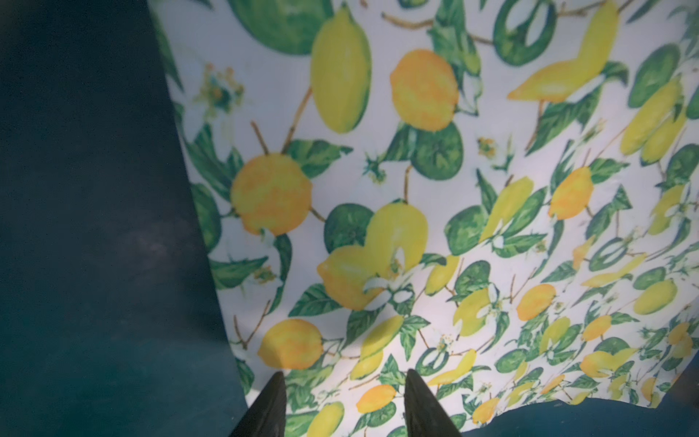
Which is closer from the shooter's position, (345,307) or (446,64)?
(446,64)

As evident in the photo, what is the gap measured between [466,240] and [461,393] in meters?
0.104

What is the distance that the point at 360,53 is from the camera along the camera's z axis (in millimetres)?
62

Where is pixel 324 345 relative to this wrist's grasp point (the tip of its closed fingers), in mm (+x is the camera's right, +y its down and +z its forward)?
(-10, -2, 9)

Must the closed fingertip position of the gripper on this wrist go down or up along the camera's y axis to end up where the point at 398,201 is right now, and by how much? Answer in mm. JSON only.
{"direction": "up", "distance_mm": 58}

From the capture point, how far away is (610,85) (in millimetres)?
85

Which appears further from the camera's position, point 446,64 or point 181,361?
point 181,361

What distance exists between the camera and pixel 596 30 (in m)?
0.076

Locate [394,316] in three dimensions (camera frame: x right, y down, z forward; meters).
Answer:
(0.021, 0.038, 0.108)

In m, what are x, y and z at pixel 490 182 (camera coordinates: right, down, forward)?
(0.053, -0.014, 0.089)

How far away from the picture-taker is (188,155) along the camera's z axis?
2.56 inches

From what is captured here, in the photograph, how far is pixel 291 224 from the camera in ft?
0.261

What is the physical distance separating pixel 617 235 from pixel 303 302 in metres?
0.163

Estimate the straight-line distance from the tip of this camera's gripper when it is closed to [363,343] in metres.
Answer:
0.016

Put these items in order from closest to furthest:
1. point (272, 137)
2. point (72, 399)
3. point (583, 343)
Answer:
point (272, 137), point (72, 399), point (583, 343)

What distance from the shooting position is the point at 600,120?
0.090 m

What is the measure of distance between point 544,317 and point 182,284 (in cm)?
18.5

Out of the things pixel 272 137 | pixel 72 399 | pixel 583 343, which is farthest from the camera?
pixel 583 343

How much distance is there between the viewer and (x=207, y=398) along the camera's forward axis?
113 mm

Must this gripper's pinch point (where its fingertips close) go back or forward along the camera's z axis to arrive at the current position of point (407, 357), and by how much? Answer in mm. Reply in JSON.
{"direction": "forward", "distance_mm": 25}

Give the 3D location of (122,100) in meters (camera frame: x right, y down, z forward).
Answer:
(-0.058, -0.030, 0.063)

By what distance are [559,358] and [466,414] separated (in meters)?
0.076

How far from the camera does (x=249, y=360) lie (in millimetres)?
96

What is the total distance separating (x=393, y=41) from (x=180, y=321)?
0.372 feet

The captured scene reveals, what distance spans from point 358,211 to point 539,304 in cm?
12.4

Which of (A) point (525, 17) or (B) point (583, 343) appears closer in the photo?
(A) point (525, 17)

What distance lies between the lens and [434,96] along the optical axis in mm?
71
